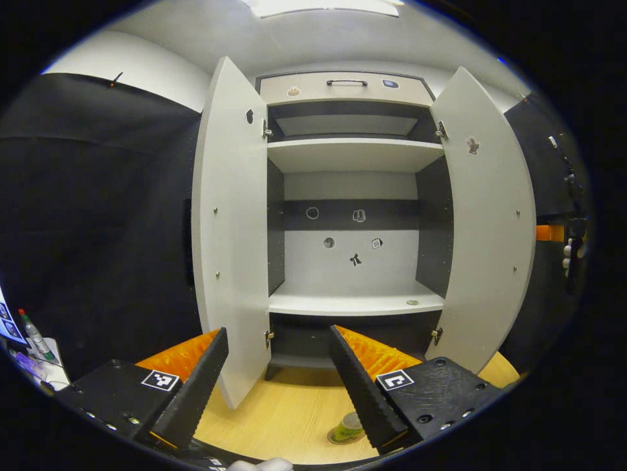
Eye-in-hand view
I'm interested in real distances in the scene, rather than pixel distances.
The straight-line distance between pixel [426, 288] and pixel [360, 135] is 0.622 meters.
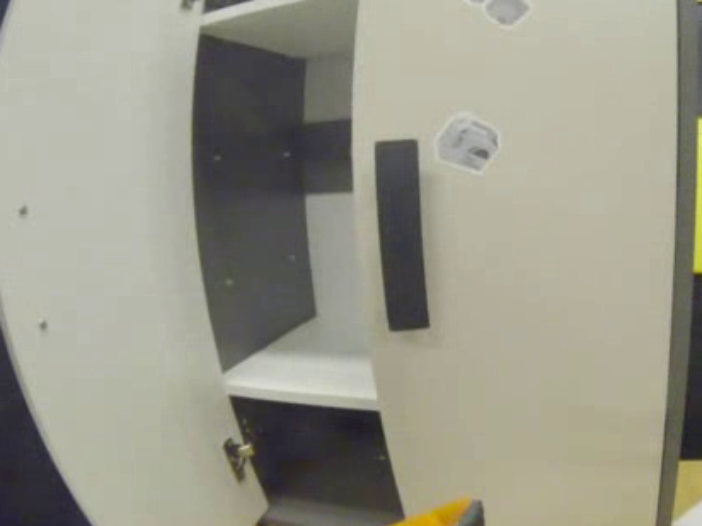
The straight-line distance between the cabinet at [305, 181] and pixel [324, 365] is 0.322 meters.
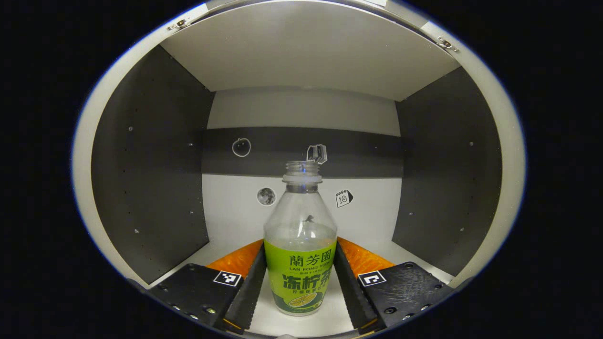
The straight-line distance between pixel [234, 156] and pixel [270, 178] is 0.091 meters.
